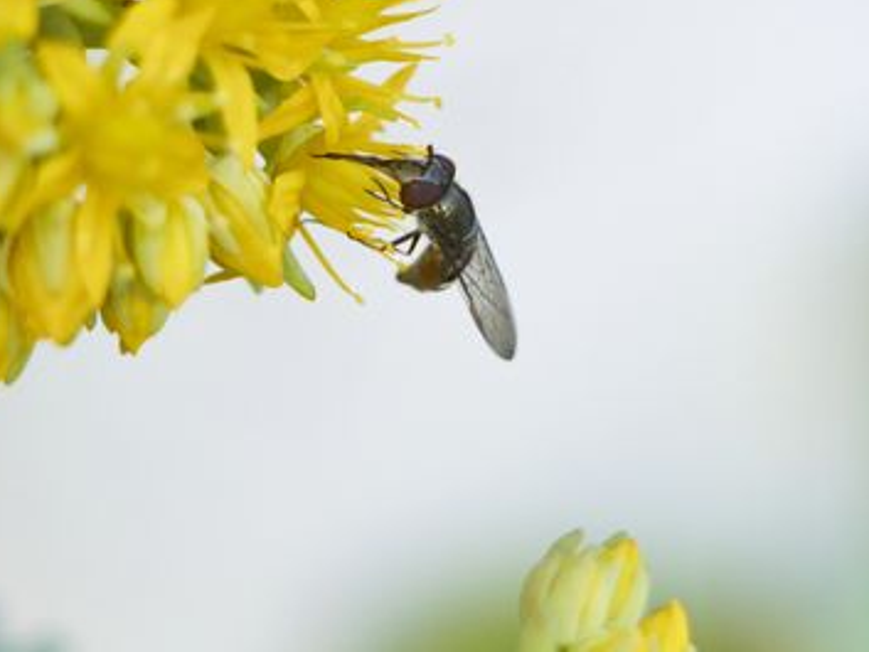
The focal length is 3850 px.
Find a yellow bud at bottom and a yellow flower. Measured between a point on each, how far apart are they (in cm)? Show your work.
Yellow bud at bottom: at (52, 274), depth ≈ 12.7 cm
Yellow flower: at (284, 38), depth ≈ 13.6 cm
Offset across the image ≈ 1.1 cm
Depth offset = 13.6 − 12.7 = 0.9 cm
Distance = √(offset across the image² + depth offset²) = √(1.1² + 0.9²) = 1.4 cm
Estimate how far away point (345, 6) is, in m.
0.14
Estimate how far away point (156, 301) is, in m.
0.13
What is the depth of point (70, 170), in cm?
12.8
